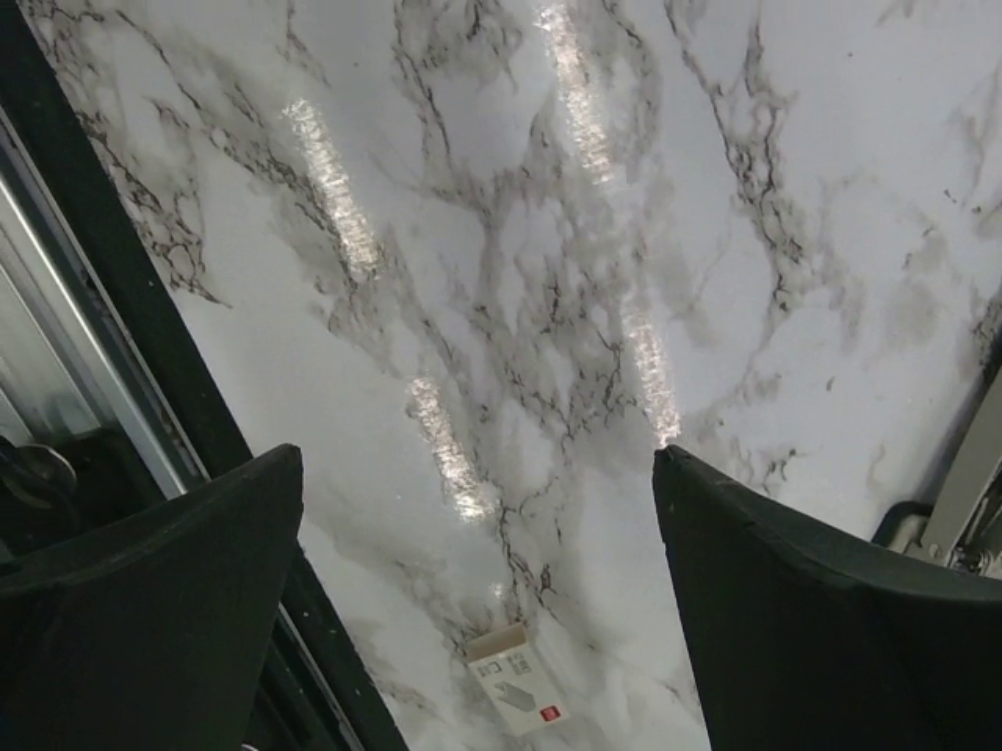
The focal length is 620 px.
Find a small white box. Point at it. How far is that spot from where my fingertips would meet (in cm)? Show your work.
Where the fingertips would meet: at (479, 460), depth ≈ 14.9 cm
Small white box: at (503, 657), depth ≈ 28.4 cm
Ahead = object depth - fingertip depth = 28.4 - 14.9 = 13.5 cm
Right of the fingertips ≈ 0.5 cm
Down from the fingertips ≈ 10.9 cm
Total distance = sqrt(ahead^2 + right^2 + down^2) = sqrt(13.5^2 + 0.5^2 + 10.9^2) = 17.4 cm
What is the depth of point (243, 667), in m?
0.114
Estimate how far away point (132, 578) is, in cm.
8.0
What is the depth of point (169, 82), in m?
0.205
